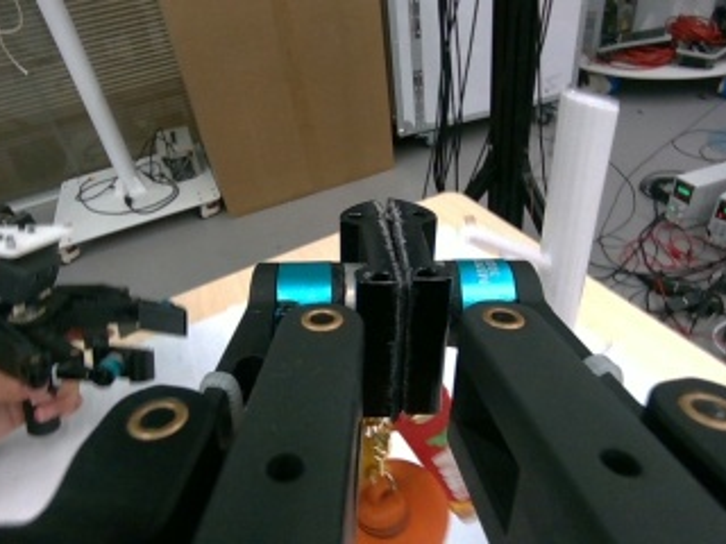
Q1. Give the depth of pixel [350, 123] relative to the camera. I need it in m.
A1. About 1.945 metres.

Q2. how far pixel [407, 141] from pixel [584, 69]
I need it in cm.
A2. About 97.8 centimetres.

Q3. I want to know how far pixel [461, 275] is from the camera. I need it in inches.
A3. About 3.8 inches.

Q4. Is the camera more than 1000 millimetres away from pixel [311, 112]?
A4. Yes.

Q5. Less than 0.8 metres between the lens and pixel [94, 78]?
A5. No.

